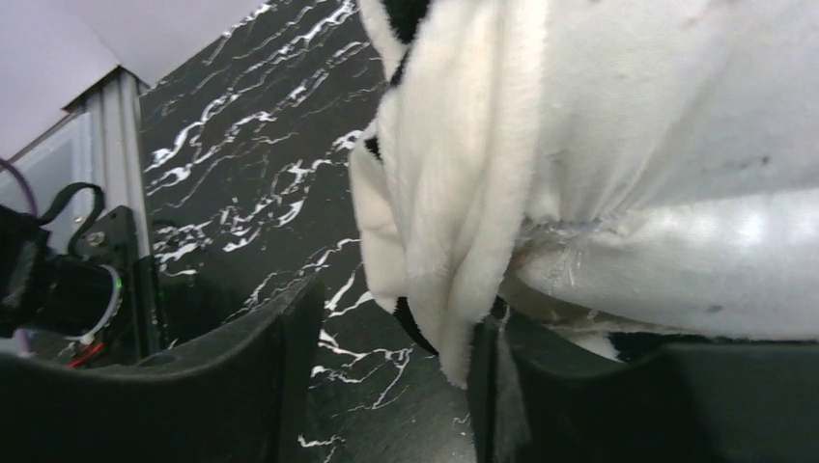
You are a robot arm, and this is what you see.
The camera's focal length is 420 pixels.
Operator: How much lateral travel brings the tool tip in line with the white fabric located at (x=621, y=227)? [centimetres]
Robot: right by 5.4 centimetres
